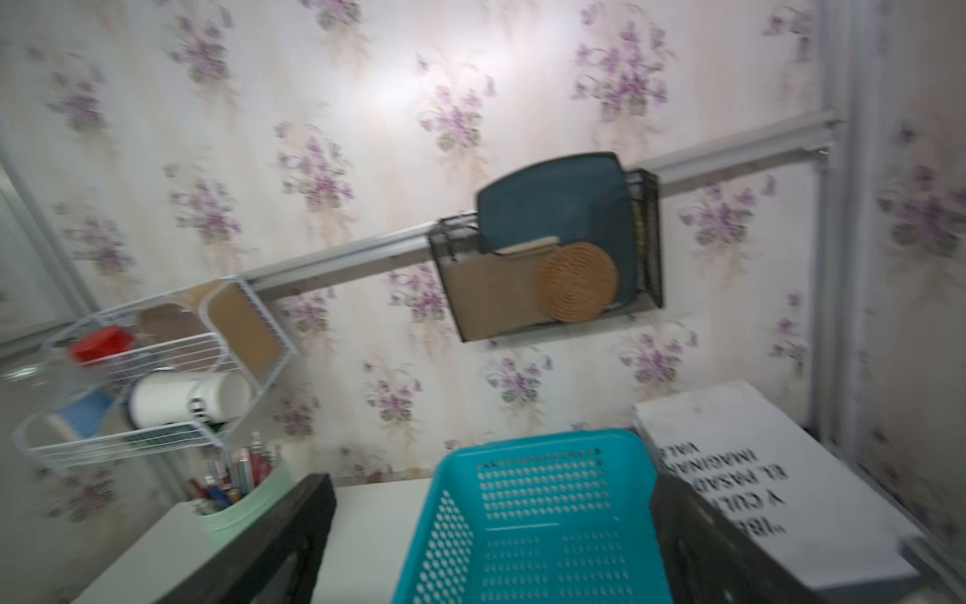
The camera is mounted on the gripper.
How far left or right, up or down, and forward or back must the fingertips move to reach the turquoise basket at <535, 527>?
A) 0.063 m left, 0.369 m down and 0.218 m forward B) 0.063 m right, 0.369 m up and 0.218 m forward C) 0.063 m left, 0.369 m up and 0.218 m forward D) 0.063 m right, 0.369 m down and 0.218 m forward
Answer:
D
